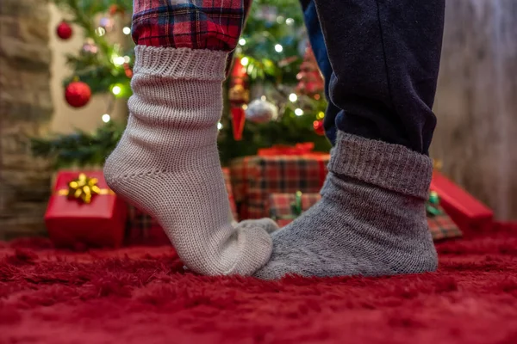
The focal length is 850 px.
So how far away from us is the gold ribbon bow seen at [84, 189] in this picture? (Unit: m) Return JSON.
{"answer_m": 1.607}
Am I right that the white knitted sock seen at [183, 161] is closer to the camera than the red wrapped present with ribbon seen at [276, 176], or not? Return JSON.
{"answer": true}
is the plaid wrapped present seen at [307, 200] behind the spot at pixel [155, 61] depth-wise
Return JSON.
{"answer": true}
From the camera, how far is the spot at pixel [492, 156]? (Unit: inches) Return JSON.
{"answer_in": 81.2}
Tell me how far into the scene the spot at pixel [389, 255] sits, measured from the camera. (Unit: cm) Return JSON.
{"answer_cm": 106.7}
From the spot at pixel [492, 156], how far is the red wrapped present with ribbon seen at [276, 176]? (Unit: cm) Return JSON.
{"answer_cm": 59.6}
